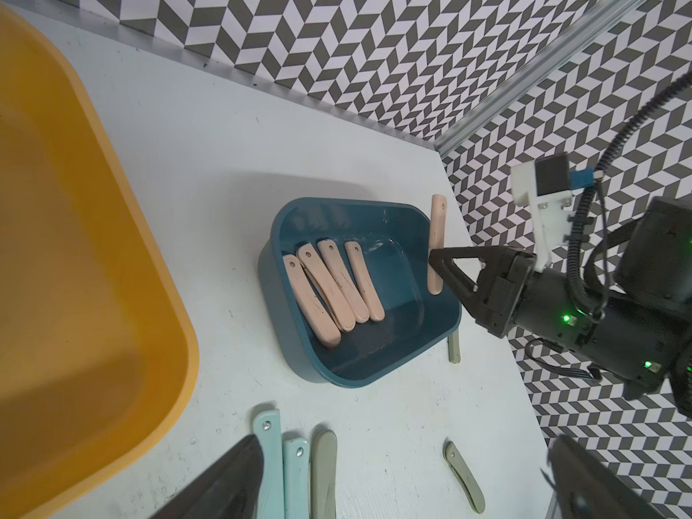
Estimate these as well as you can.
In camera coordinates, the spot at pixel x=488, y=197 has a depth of 0.635 meters.
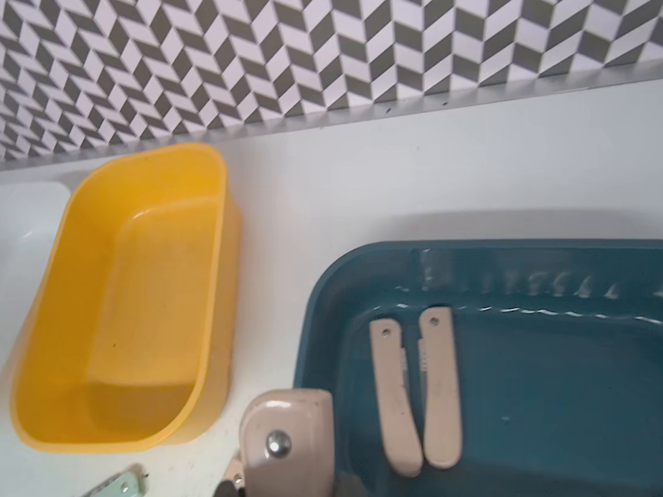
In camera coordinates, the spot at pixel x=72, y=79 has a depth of 0.417 meters.
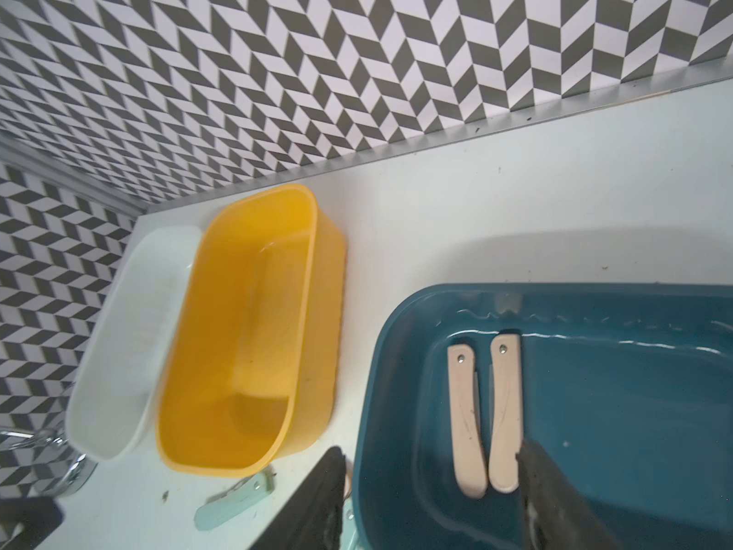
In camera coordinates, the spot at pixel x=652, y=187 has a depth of 0.211 meters.
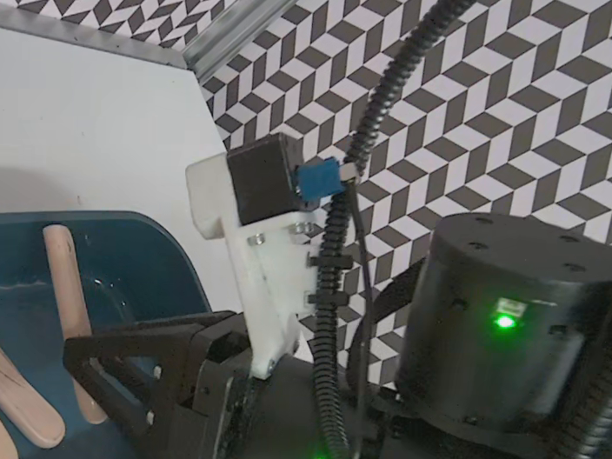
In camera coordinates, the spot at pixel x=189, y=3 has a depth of 0.611 meters.
